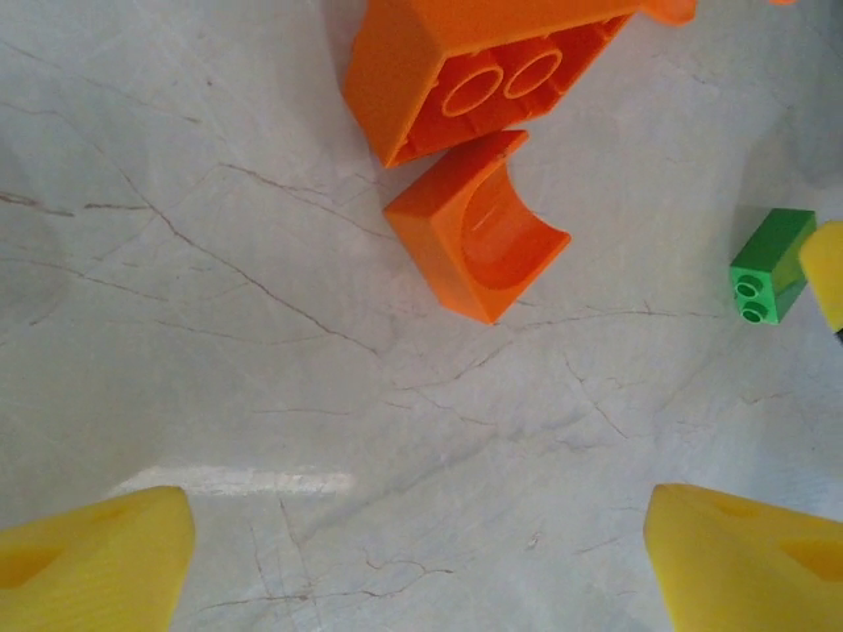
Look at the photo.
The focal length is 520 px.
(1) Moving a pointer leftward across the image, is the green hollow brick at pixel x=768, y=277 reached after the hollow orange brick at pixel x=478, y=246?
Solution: No.
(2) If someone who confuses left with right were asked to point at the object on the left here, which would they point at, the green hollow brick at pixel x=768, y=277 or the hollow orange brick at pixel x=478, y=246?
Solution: The green hollow brick.
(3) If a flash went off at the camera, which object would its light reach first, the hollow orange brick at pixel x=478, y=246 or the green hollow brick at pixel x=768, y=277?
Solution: The hollow orange brick.
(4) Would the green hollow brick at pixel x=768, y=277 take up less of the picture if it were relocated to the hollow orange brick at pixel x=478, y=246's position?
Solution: No.
